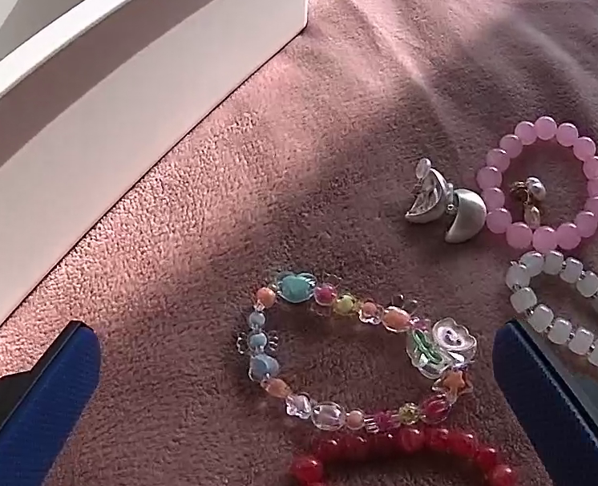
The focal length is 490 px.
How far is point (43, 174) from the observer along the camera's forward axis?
16.8 cm

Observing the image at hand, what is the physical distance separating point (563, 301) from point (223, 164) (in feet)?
0.541

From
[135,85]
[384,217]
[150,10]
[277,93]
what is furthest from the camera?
[277,93]

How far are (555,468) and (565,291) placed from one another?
5.12 inches

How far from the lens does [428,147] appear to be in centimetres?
23.1

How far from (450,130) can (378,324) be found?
0.109 meters

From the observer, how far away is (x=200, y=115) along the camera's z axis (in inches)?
9.50

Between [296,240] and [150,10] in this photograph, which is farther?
[296,240]

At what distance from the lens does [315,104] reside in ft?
0.805

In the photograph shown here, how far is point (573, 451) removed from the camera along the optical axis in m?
0.073

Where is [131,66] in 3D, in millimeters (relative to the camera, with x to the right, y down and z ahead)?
(-67, -69, 179)

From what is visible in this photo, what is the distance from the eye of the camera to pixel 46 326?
186mm

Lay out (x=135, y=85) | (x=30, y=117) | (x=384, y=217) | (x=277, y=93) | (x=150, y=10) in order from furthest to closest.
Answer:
(x=277, y=93), (x=384, y=217), (x=135, y=85), (x=150, y=10), (x=30, y=117)

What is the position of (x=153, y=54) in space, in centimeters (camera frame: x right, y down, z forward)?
(-6.0, -7.7, 18.7)

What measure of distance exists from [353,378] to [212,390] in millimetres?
52

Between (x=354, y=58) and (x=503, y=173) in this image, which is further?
(x=354, y=58)

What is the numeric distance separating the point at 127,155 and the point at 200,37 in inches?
2.50

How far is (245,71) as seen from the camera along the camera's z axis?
0.256 meters

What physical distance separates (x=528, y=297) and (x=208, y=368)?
128 millimetres

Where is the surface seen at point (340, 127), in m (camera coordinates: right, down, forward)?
(0.020, -0.056, 0.236)

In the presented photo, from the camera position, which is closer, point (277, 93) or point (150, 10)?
point (150, 10)

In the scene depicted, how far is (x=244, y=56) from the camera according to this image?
0.813 feet

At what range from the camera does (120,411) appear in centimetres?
16.8
